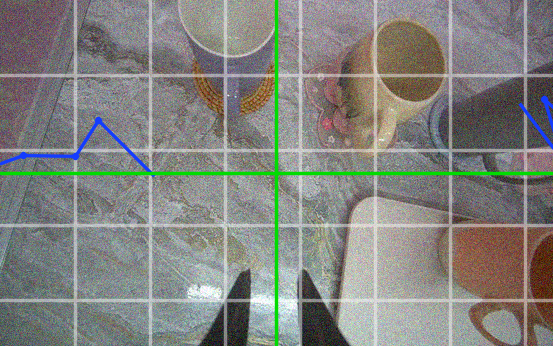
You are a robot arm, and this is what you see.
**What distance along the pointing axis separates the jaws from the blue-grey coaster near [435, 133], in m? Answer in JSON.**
{"value_m": 0.216}

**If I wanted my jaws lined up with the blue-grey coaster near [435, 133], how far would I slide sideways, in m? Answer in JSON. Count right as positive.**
{"right_m": 0.243}

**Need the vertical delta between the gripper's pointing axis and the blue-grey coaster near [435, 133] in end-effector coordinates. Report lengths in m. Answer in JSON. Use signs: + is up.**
{"up_m": 0.003}

